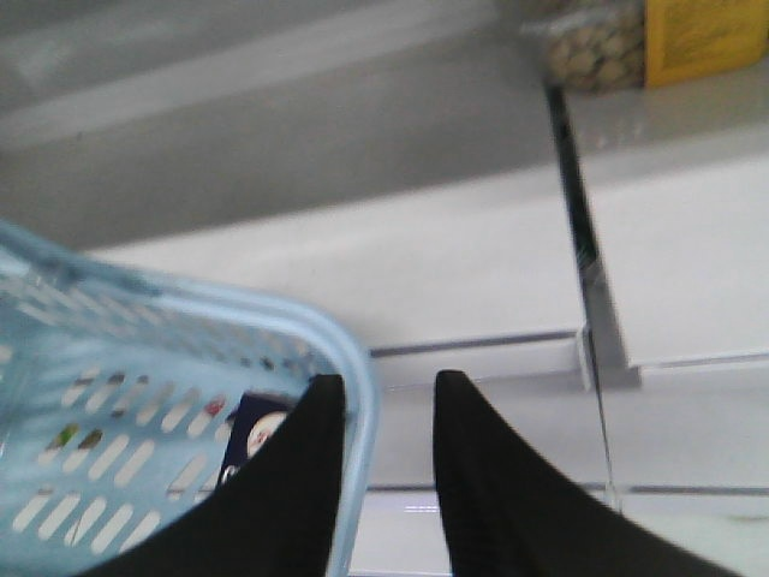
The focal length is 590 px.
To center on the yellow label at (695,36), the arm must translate right.
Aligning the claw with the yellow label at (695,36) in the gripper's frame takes 198 millimeters right and 71 millimeters up.
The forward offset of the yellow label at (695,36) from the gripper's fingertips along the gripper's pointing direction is 304 millimeters.
